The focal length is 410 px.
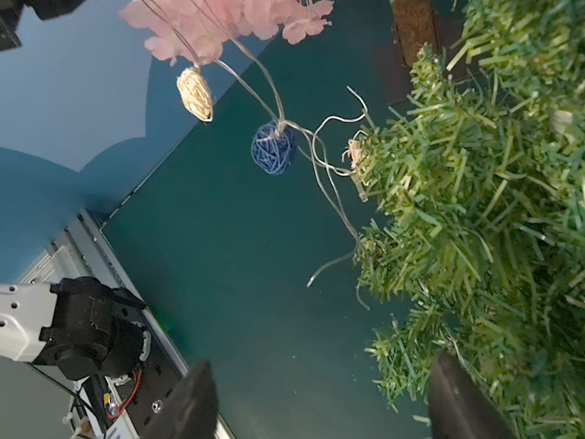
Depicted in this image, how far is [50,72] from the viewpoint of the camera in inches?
25.79

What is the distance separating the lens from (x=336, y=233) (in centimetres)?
55.6

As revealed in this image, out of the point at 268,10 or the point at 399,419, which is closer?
the point at 268,10

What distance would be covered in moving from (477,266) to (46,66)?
28.22 inches

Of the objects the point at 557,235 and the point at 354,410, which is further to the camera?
the point at 354,410

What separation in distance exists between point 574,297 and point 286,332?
1.293 ft

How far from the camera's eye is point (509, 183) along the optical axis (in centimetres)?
17.2

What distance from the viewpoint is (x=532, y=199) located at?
170 mm

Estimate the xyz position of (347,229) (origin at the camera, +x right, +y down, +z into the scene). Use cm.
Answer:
(7.6, 0.9, 55.1)

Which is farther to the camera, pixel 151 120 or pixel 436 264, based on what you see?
pixel 151 120

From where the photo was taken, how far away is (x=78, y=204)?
31.39 inches

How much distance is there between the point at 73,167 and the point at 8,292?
1.119 feet

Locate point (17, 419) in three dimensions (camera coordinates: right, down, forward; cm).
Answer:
(-38.3, 25.3, 63.9)

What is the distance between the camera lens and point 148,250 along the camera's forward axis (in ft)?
2.260

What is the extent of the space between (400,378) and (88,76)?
674mm

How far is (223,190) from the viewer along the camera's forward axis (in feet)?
2.232

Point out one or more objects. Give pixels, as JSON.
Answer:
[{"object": "string lights", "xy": [273, 149]}]

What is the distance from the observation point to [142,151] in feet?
2.702
